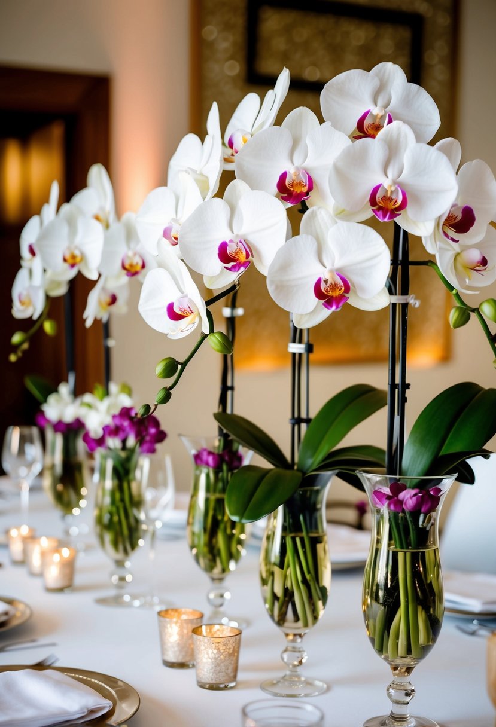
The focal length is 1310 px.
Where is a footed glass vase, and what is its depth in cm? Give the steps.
Position in the image: (297, 579)
Edge pixels: (289, 694), (308, 476)
Size in the image = √((308 - 289)² + (694 - 476)²) = 219 px
True size ≈ 23.8 cm
Depth = focal length × true size / size in the image = 1310 × 23.8 / 219 = 142.4 cm
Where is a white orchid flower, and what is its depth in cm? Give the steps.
Position in the image: (395, 179)
Edge pixels: (334, 164), (455, 195)
Size in the image = √((455 - 334)² + (195 - 164)²) = 125 px
True size ≈ 11.9 cm
Depth = focal length × true size / size in the image = 1310 × 11.9 / 125 = 124.7 cm
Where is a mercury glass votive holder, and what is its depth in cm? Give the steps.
Position in the image: (216, 655)
Edge pixels: (216, 623), (216, 689)
Size in the image = 689 - 623 = 66 px
True size ≈ 6.9 cm
Depth = focal length × true size / size in the image = 1310 × 6.9 / 66 = 137.0 cm
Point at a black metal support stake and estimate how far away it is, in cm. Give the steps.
Position in the image: (69, 342)
Edge pixels: (69, 288), (73, 396)
Size in the image = √((73 - 69)² + (396 - 288)²) = 108 px
True size ≈ 19.0 cm
Depth = focal length × true size / size in the image = 1310 × 19.0 / 108 = 230.5 cm
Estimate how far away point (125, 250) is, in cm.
181.4
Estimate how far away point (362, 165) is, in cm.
123.8
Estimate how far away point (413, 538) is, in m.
1.27
